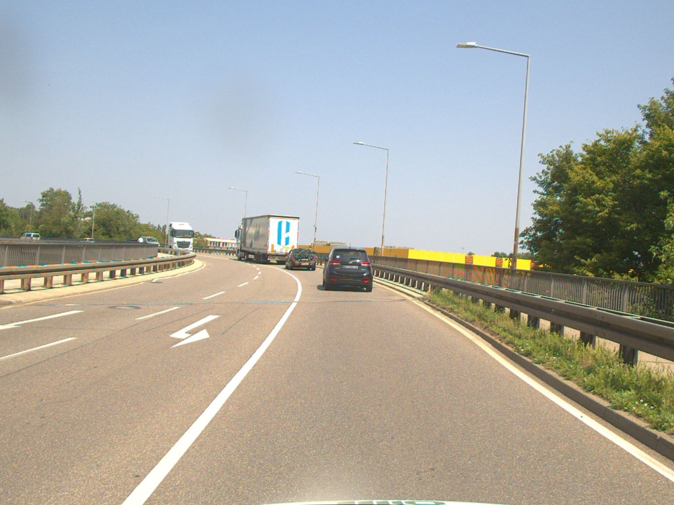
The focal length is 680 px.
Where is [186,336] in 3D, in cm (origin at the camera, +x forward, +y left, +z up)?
(1173, 257, -138)

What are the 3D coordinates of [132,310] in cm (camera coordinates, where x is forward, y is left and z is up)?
(1607, 477, -129)

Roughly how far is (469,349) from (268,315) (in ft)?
20.4

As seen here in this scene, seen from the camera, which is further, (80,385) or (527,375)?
(527,375)

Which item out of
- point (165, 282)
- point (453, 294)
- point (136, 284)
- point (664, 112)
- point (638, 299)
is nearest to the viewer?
point (638, 299)

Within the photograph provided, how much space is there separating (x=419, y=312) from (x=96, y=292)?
10.4 meters

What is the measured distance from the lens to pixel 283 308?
17.5 meters

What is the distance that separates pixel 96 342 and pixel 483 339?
21.2 feet

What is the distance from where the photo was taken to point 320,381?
808 centimetres

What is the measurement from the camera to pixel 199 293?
2219 centimetres

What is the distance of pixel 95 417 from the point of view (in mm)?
6176

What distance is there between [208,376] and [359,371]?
1.88 metres

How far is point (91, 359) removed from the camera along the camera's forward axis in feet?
30.4

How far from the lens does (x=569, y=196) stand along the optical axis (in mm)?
22728

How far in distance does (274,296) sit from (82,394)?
563 inches

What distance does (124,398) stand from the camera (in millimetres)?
6942

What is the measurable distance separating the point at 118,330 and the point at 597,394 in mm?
8489

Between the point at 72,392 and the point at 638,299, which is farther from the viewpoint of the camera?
the point at 638,299

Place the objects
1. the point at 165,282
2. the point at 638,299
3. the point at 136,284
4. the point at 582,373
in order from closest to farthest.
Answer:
the point at 582,373, the point at 638,299, the point at 136,284, the point at 165,282

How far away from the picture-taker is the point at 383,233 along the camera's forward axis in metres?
49.4

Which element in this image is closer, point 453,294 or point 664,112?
point 453,294

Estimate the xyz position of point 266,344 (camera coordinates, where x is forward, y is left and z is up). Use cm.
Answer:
(1103, 114, -141)

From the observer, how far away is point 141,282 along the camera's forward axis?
26.0m
